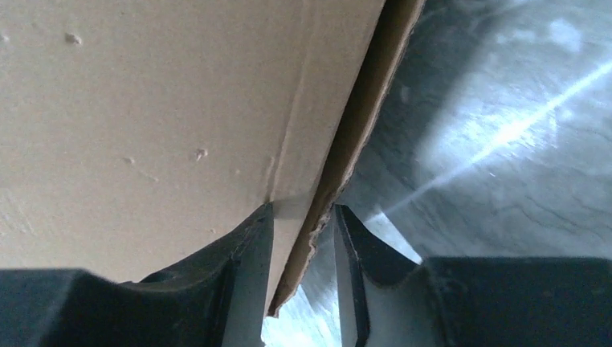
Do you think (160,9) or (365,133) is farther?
(365,133)

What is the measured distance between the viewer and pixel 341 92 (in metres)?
0.114

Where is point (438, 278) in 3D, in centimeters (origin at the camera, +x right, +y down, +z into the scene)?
(1.4, 1.1, 3.6)

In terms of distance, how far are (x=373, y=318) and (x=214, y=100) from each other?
0.273 ft

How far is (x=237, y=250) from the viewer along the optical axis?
94 millimetres

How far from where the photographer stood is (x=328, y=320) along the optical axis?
22.7cm

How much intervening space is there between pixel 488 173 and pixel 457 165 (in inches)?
0.45

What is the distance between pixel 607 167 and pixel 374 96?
0.072m

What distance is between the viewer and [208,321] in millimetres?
67

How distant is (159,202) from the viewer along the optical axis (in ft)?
0.469

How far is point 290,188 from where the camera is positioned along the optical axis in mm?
142

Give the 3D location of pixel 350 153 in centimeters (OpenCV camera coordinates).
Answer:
(1.8, -0.9, 14.4)

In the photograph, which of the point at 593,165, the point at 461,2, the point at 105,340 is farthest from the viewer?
the point at 461,2

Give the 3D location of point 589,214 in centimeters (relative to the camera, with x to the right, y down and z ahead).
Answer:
(6.8, 1.0, 8.1)

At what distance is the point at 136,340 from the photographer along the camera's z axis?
4.8 centimetres

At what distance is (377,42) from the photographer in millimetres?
114

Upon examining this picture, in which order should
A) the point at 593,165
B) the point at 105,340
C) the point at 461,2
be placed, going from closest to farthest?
the point at 105,340 → the point at 593,165 → the point at 461,2

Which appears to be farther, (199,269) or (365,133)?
(365,133)

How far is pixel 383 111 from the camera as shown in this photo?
0.140m

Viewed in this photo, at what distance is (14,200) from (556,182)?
18.8 cm

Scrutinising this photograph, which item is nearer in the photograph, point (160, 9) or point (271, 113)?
point (160, 9)

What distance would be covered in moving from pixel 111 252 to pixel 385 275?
14.1 cm

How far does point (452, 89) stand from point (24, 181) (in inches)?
6.22
